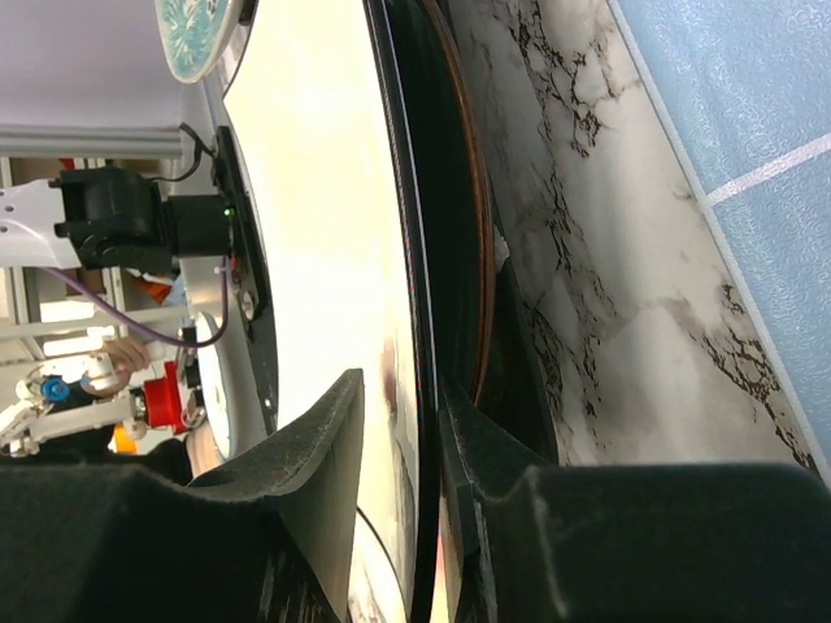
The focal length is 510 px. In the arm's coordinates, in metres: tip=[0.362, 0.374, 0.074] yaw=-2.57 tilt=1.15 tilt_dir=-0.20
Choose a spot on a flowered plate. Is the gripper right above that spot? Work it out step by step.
Flowered plate: at (195, 26)
Where the gripper would land: (536, 353)
Offset right in the picture ≈ -0.309 m
Offset up in the picture ≈ 0.191 m
Picture right, in the arm's axes = (cos(yaw), sin(yaw)) = (cos(-2.57), sin(-2.57)) = (-0.841, -0.541)
Picture up, in the arm's axes = (-sin(yaw), cos(yaw)) = (0.541, -0.841)
Move = offset right × picture right + offset up × picture up = -0.309 × (-0.841, -0.541) + 0.191 × (0.541, -0.841) = (0.363, 0.007) m
New position = tip + move = (0.362, 0.374) + (0.363, 0.007) = (0.725, 0.381) m
Distance to move = √(0.363² + 0.007²) = 0.363 m
Lined up (within 0.02 m)? 0.363 ≥ 0.02, so no
